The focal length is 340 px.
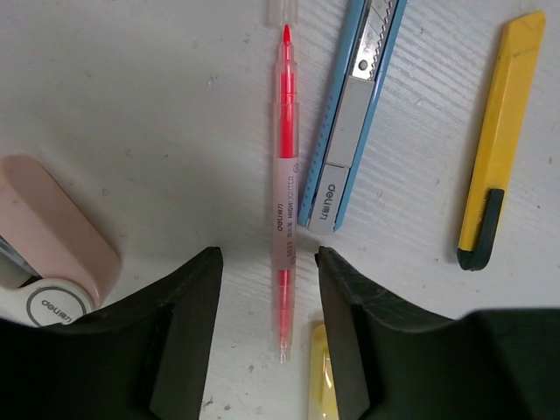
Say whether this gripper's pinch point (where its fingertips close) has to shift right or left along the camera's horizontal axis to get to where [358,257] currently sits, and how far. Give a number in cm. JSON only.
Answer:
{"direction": "right", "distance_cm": 4.0}

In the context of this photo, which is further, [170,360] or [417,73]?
[417,73]

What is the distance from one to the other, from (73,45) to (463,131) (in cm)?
15.0

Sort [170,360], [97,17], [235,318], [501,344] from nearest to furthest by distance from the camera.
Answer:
[501,344] → [170,360] → [97,17] → [235,318]

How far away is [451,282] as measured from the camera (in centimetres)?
16.5

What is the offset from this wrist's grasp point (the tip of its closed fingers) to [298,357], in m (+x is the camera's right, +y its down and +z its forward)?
(0.014, 0.057, 0.026)

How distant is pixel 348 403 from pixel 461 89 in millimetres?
119

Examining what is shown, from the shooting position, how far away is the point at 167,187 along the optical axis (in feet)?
0.454

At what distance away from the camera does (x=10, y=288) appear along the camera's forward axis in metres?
0.123

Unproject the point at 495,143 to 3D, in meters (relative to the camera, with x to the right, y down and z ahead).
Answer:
(0.084, -0.028, 0.133)

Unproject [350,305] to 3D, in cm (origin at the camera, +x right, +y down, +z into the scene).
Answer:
(1.6, 2.2, 8.2)

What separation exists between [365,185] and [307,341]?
84 millimetres

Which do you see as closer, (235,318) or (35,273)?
(35,273)

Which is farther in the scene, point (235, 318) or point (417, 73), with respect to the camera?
point (235, 318)

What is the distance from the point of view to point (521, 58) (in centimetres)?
12.4

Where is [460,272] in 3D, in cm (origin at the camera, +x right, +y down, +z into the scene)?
(8.5, 2.8, 16.3)

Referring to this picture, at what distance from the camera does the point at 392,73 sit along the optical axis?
5.04 inches

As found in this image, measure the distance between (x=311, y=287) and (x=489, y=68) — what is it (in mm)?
116

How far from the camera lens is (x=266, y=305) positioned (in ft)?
0.532

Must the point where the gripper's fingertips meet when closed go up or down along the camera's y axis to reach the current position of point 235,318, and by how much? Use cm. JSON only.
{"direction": "down", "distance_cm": 3.4}

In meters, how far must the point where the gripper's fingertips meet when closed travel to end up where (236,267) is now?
0.017

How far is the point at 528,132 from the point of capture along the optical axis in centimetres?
14.0

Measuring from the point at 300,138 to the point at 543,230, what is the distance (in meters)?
0.123

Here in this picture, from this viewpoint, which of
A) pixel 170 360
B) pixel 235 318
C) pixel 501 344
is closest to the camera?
pixel 501 344

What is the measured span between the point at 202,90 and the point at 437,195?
0.346 ft

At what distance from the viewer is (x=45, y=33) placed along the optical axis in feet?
0.381

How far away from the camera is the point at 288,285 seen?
0.507 feet
